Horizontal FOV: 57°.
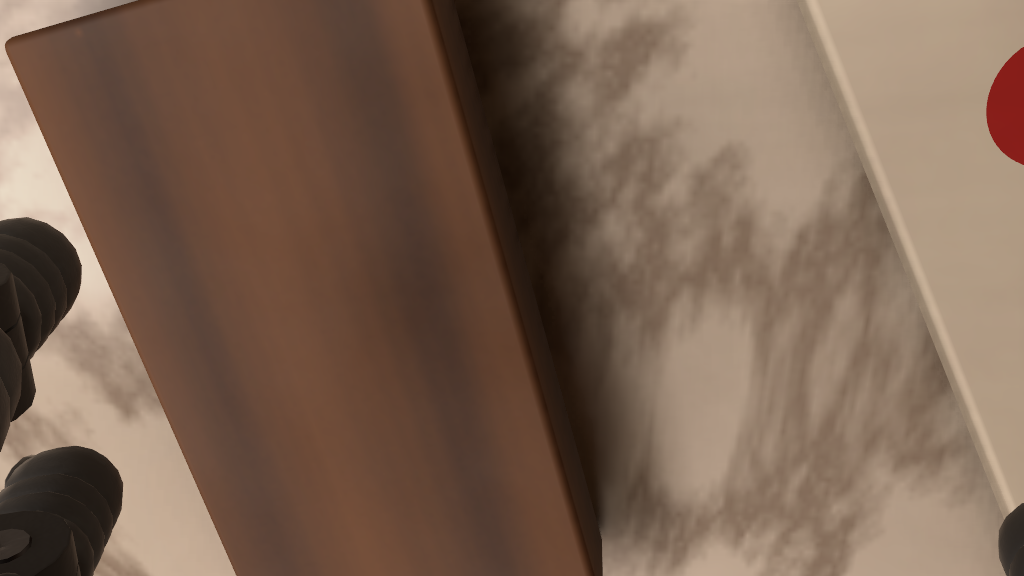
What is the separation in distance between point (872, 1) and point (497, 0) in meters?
0.072

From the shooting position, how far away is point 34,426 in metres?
0.235

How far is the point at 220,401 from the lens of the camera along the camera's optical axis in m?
0.196

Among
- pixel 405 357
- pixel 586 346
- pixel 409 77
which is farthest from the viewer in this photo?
pixel 586 346

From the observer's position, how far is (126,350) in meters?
0.225

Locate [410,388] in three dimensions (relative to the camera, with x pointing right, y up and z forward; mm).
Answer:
(-21, -21, 192)

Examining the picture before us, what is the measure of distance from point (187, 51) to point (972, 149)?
150mm

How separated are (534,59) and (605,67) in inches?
0.58

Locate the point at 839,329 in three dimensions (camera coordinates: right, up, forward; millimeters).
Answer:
(73, -9, 210)

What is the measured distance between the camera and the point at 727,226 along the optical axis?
20.3cm

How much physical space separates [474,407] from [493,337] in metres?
0.016

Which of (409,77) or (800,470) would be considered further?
(800,470)

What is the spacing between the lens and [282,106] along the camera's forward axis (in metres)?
0.172

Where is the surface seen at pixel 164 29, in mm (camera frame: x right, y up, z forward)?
(-63, 47, 169)

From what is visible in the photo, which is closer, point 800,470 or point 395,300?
point 395,300

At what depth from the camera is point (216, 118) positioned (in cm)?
17.4

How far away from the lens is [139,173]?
179 mm

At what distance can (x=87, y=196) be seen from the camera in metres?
0.182

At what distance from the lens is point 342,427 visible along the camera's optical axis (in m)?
0.196

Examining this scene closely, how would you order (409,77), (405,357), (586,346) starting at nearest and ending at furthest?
(409,77) < (405,357) < (586,346)

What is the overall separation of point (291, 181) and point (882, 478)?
0.152 m

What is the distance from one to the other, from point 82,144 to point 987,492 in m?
0.213

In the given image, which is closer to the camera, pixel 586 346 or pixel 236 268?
pixel 236 268
